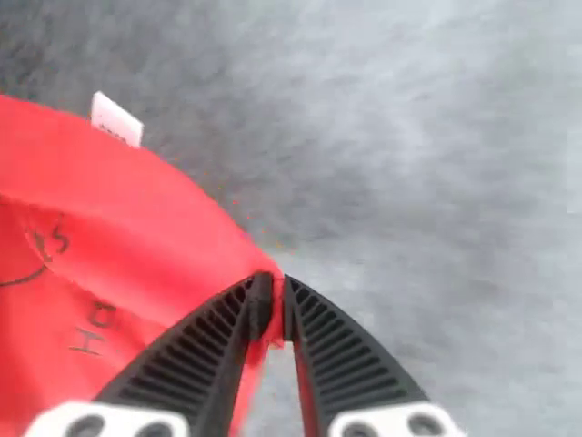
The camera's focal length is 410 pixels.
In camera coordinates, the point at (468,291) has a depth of 25 cm.
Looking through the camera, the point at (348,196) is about 23 cm away.
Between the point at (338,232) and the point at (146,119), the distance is 12 cm.
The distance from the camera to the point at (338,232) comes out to 23 cm.
